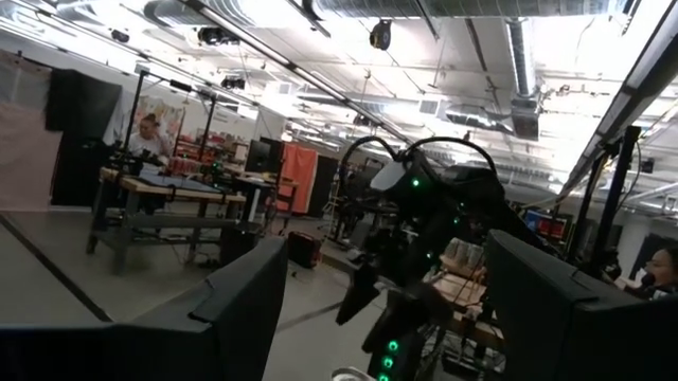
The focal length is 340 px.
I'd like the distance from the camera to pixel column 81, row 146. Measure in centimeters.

418.0 cm

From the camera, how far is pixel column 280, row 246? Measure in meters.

0.097 m

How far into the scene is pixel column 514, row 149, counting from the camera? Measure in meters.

5.280 m

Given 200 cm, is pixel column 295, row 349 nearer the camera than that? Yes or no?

no

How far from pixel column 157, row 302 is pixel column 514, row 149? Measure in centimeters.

511.7 cm

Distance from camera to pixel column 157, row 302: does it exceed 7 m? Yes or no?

no

